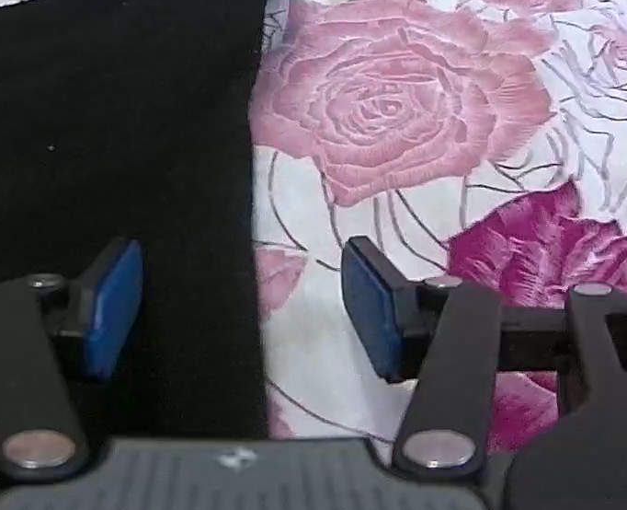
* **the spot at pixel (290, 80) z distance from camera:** 247 mm.
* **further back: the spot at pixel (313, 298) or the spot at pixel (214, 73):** The spot at pixel (214, 73).
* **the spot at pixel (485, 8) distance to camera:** 268 mm.
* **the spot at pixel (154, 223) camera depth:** 188 mm.
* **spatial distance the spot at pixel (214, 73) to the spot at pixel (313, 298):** 102 mm.
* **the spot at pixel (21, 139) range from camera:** 227 mm.
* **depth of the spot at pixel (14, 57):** 264 mm.
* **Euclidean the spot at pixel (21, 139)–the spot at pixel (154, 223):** 78 mm.
